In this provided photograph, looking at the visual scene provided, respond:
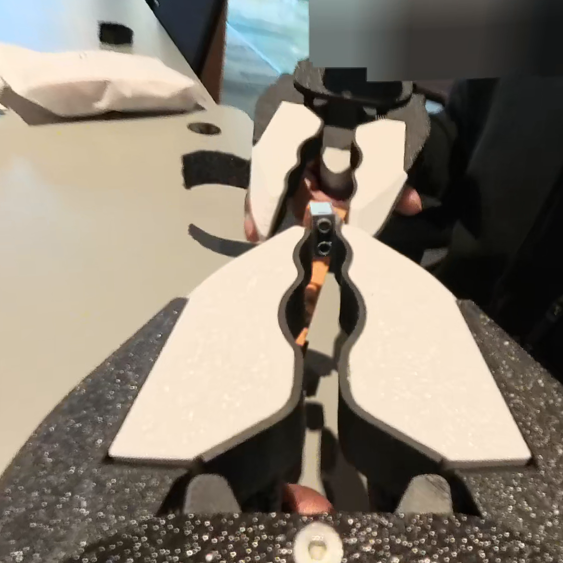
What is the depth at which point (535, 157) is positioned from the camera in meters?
0.236

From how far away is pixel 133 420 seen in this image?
72 millimetres

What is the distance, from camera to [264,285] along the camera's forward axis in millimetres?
100

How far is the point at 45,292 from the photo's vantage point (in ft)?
0.777

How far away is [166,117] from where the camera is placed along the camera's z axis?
1.486 ft

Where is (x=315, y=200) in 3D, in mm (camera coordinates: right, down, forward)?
(23, -50, 250)

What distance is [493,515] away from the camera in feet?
0.179

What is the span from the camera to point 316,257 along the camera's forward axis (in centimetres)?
13.9

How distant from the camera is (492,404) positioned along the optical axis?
68 millimetres

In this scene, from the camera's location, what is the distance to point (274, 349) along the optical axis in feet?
0.271

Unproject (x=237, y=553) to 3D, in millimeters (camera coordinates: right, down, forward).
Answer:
(-5, 31, 51)
